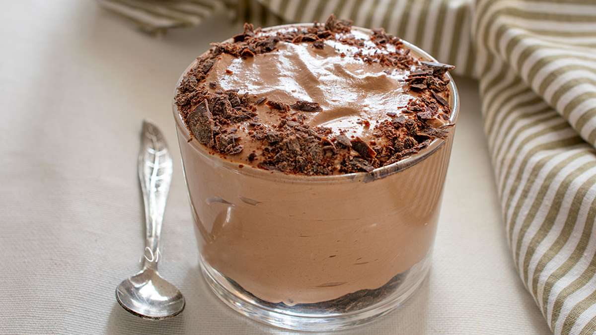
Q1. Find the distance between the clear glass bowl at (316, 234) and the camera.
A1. 26.8 centimetres

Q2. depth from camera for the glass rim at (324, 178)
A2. 25.6 centimetres

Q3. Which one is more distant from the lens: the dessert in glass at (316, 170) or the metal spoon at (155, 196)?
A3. the metal spoon

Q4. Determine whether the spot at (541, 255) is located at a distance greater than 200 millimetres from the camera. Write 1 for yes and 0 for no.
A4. 1

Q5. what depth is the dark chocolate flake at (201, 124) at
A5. 27.6 centimetres

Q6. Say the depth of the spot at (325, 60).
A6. 30.2 centimetres

